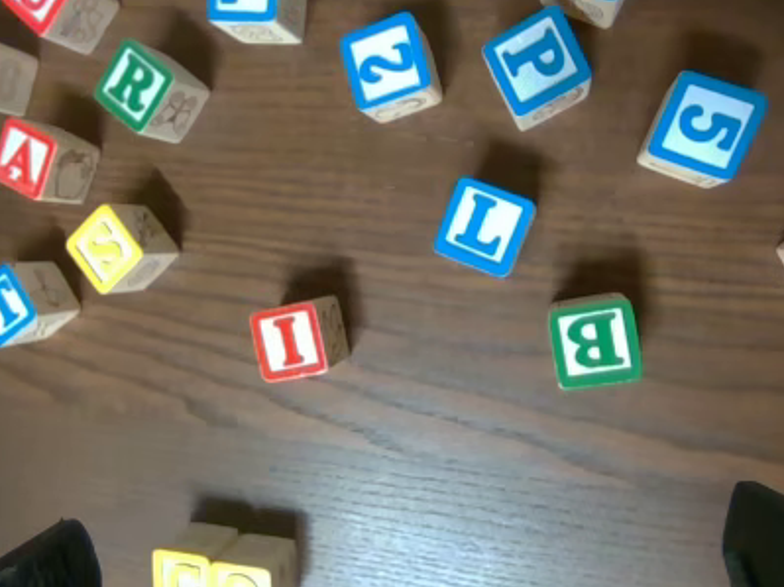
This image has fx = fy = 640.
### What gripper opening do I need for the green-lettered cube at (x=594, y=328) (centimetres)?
3.0

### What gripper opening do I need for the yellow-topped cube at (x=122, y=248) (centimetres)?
3.9

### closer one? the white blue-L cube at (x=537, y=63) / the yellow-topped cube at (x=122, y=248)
white blue-L cube

